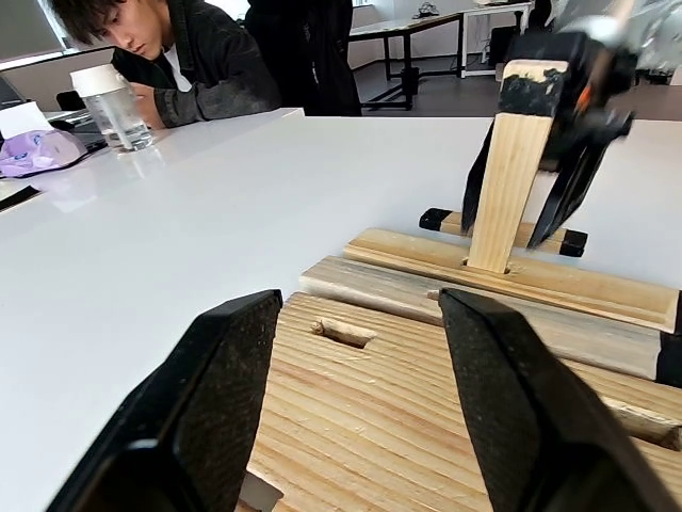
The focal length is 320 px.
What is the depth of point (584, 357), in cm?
16.6
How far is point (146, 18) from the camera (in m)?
0.722
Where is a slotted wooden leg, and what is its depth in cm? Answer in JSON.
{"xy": [534, 82], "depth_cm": 15.9}
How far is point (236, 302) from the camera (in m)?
0.084
